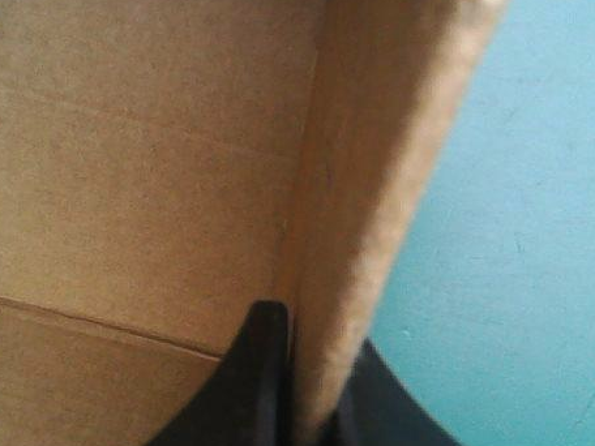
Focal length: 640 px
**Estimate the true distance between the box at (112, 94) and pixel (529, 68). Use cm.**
13.3 centimetres

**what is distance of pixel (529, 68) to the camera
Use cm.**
20.6 centimetres

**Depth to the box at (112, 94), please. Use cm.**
20.2 centimetres

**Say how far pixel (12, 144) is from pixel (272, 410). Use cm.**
16.1 centimetres

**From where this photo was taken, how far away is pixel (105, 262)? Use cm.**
22.0 centimetres

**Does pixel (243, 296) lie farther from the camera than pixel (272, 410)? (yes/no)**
yes

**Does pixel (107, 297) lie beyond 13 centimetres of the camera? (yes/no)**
yes

